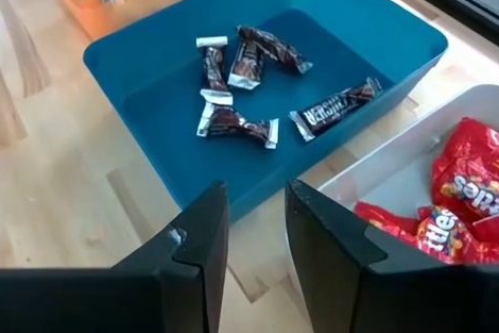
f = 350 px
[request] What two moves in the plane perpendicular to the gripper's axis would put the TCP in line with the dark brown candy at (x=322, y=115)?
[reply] 7.0 centimetres right, 3.3 centimetres down
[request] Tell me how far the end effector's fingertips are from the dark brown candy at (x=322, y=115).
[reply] roughly 21.6 centimetres
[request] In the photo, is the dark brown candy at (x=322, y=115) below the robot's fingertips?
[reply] no
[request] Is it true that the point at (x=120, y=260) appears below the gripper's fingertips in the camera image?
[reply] yes
